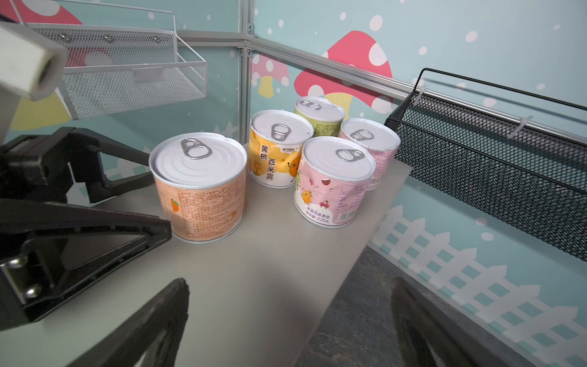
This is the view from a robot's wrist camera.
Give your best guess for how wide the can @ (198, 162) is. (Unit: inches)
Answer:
about 2.7 in
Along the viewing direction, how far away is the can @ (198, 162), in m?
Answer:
about 0.171 m
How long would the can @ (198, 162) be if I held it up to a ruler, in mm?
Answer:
about 97 mm
